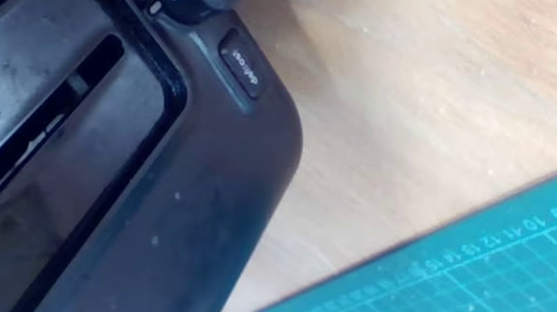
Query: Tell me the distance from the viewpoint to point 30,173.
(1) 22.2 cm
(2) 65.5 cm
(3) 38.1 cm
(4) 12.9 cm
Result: (1) 22.2 cm
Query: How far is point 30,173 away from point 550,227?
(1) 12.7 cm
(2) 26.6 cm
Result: (2) 26.6 cm
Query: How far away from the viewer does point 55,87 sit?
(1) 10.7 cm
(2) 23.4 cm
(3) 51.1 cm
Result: (2) 23.4 cm
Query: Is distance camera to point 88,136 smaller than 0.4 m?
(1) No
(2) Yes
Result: (2) Yes
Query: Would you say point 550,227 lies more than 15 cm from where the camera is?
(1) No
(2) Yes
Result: (2) Yes
